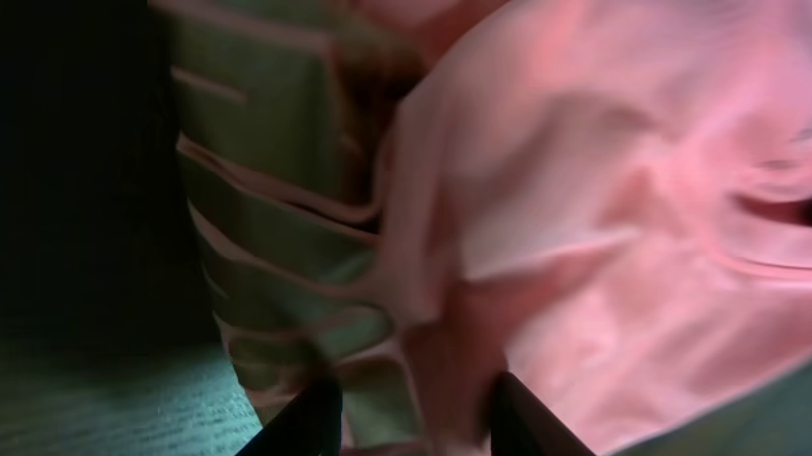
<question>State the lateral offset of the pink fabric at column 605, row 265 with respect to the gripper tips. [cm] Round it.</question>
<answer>Right by 6 centimeters.</answer>
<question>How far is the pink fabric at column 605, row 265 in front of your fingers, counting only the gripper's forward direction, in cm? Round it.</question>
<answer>4 centimeters.</answer>
